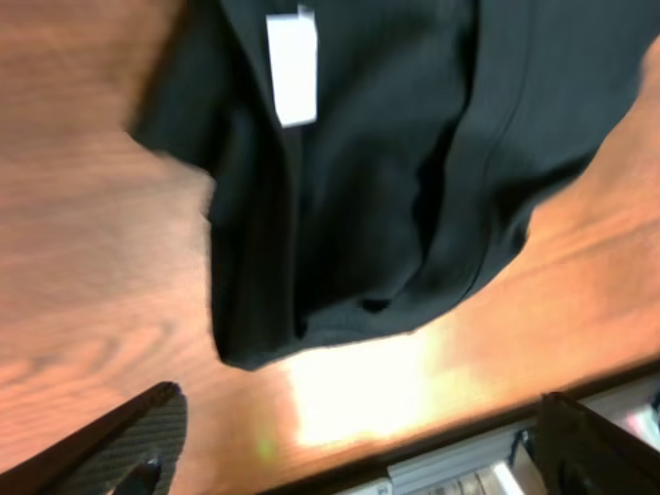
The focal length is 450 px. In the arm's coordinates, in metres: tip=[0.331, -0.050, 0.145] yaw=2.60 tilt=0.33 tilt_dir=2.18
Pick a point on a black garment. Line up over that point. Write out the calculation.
Black garment: pixel (373, 204)
Spot straight below the gripper: (269, 147)
Offset right in the image ~ 0.031 m
Offset up in the image ~ -0.001 m
Image right, in the arm's axes = (cos(yaw), sin(yaw)) = (cos(2.60), sin(2.60)) = (-0.857, 0.516)
Image up, in the arm's axes = (-sin(yaw), cos(yaw)) = (-0.516, -0.857)
Move = offset right * image right + offset up * image up = 0.031 * (-0.857, 0.516) + (-0.001) * (-0.516, -0.857) = (-0.026, 0.017) m
Goal = tip + move = (0.331, -0.050) + (-0.026, 0.017) = (0.305, -0.033) m
Length of the move = sqrt((-0.026)**2 + 0.017**2) = 0.031 m
Lined up before the move (within 0.02 m)? 0.031 >= 0.02, so no
